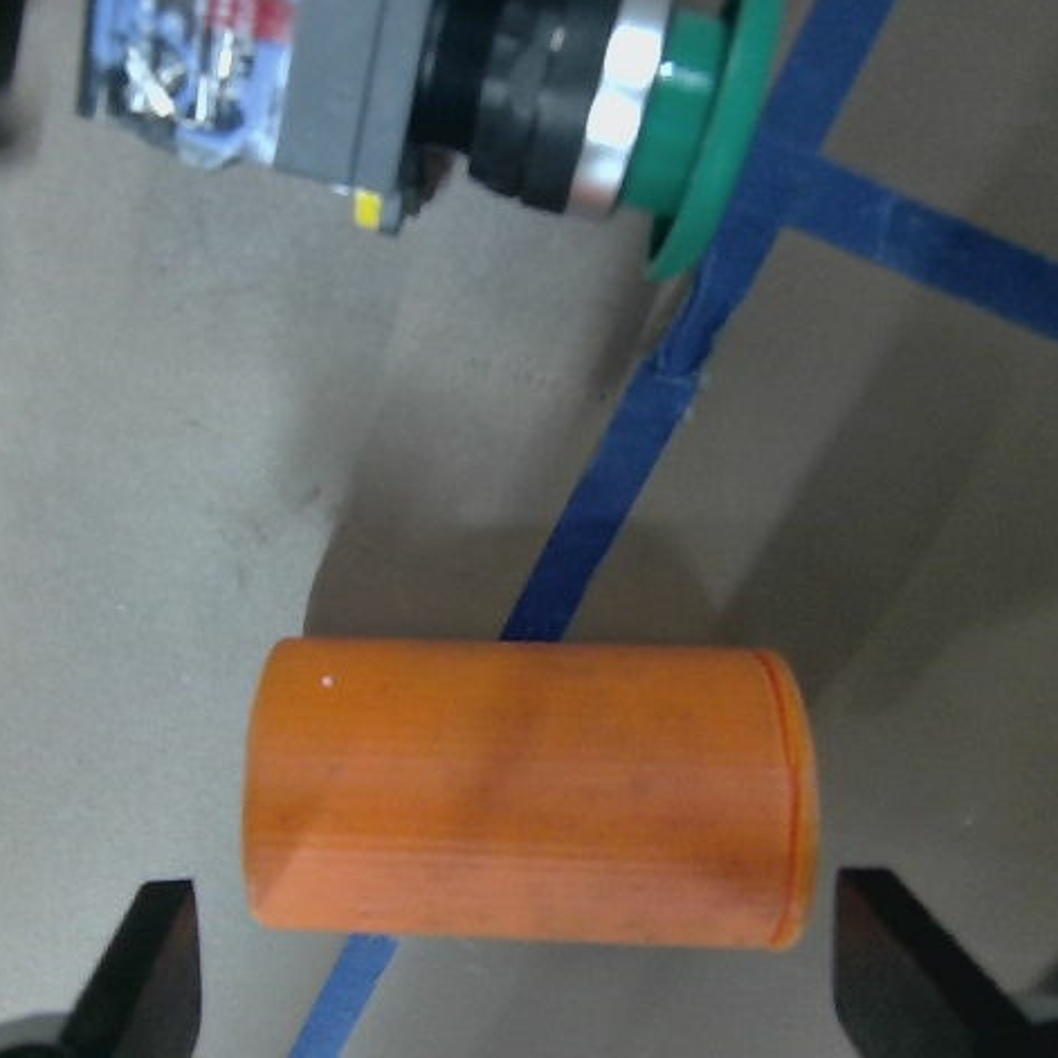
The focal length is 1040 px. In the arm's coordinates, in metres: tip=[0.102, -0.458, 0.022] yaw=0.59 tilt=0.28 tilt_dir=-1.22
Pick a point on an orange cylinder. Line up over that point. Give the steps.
Orange cylinder: pixel (481, 789)
Spot straight below the gripper: (507, 896)
Error right in the image ≈ -0.003 m
Error up in the image ≈ 0.024 m
Image right, in the arm's axes = (cos(yaw), sin(yaw)) = (cos(0.59), sin(0.59)) = (0.831, 0.556)
Image up, in the arm's axes = (-sin(yaw), cos(yaw)) = (-0.556, 0.831)
Move = error right × image right + error up × image up = -0.003 × (0.831, 0.556) + 0.024 × (-0.556, 0.831) = (-0.016, 0.018) m
New position = tip + move = (0.102, -0.458) + (-0.016, 0.018) = (0.086, -0.440) m
Distance to move = √((-0.016)² + 0.018²) = 0.024 m
Lined up to begin with (within 0.02 m)? 0.024 ≥ 0.02, so no
